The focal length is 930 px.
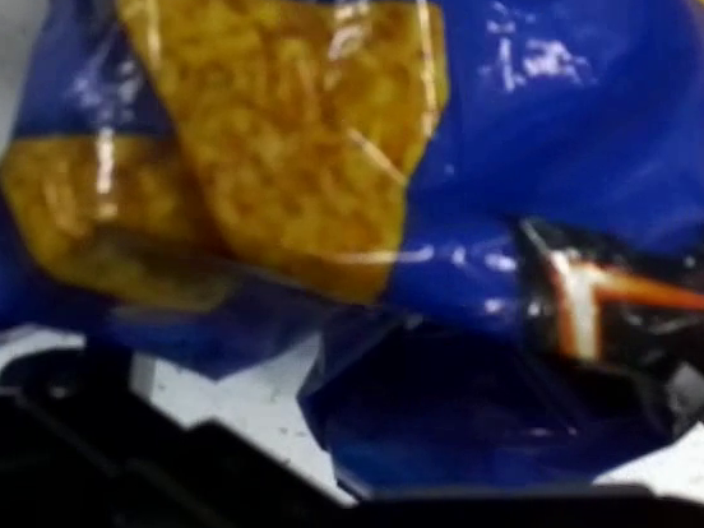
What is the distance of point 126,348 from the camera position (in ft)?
0.390

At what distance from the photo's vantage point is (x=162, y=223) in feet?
0.327

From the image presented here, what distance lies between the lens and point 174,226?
0.100m

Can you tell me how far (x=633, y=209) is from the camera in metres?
0.124

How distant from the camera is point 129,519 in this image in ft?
0.315

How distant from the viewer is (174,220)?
0.100 m

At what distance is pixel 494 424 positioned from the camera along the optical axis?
0.146 meters

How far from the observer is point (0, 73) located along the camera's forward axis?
15.6 cm
